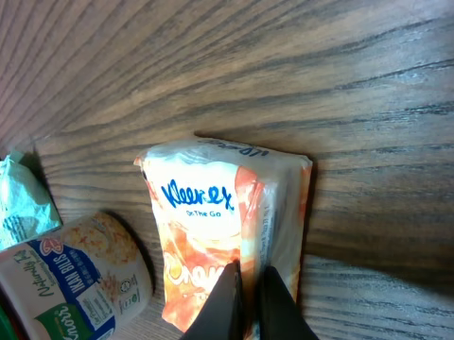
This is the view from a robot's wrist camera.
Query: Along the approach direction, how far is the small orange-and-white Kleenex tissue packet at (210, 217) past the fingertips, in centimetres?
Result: around 0.9 cm
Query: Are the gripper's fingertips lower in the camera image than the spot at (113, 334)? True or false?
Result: false
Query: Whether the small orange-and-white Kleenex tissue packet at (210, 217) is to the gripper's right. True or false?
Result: false
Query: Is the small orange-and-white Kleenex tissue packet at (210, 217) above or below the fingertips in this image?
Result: above
